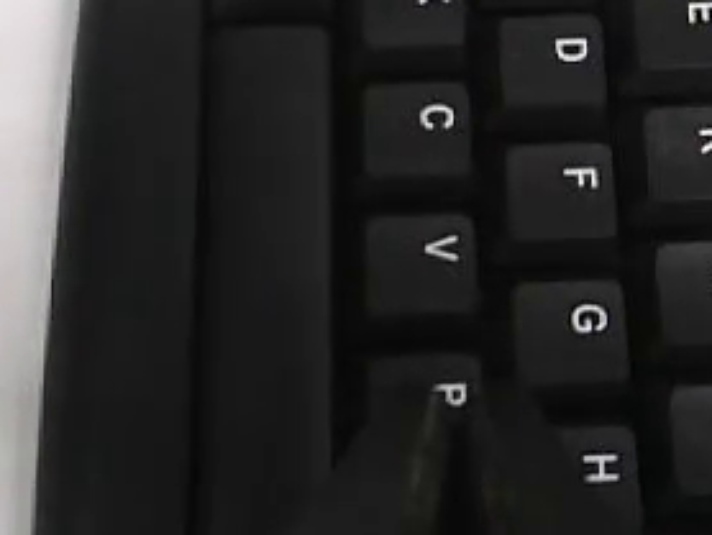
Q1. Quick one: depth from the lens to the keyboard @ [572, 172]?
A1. Estimated at 16.7 cm.

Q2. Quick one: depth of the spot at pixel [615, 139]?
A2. Estimated at 17.1 cm.

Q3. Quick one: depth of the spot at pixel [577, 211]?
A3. Estimated at 16.6 cm.

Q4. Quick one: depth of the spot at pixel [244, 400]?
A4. Estimated at 16.4 cm.

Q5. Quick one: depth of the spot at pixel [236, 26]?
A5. Estimated at 17.8 cm.

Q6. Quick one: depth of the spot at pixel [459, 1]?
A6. Estimated at 17.5 cm.

